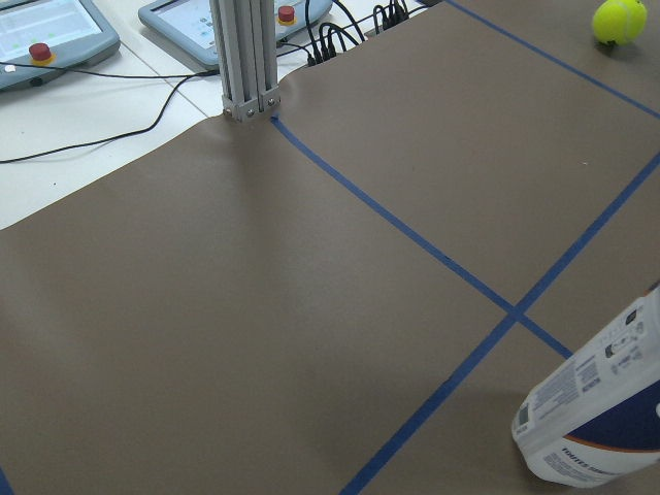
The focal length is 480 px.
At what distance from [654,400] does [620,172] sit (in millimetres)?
397

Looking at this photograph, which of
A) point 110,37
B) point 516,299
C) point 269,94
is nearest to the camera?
point 516,299

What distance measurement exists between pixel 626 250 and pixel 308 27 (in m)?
0.593

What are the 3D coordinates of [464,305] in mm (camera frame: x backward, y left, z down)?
(-446, -125, 52)

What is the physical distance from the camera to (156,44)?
0.840m

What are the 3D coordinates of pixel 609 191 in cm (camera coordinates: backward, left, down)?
(-54.1, -31.7, -6.6)

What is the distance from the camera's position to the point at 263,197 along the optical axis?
512mm

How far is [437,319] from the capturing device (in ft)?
1.433

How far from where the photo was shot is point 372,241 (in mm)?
484

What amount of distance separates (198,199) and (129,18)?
585 mm

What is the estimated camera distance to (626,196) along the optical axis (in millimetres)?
538

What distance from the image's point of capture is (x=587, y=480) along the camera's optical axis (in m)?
0.319

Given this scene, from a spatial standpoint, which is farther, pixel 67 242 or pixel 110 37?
pixel 110 37

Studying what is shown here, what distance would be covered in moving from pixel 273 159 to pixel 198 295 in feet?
0.616

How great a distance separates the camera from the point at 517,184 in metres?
0.541

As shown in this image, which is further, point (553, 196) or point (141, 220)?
point (553, 196)

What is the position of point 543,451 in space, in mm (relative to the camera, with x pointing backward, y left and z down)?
(-332, -149, 140)

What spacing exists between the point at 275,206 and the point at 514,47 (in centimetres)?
45.7

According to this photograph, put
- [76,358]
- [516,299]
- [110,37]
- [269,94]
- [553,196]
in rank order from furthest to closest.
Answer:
[110,37]
[269,94]
[553,196]
[516,299]
[76,358]

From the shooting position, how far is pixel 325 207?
507 mm

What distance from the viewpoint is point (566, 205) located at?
20.68 inches

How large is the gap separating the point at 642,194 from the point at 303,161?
386 mm

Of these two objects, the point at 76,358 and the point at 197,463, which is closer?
the point at 197,463
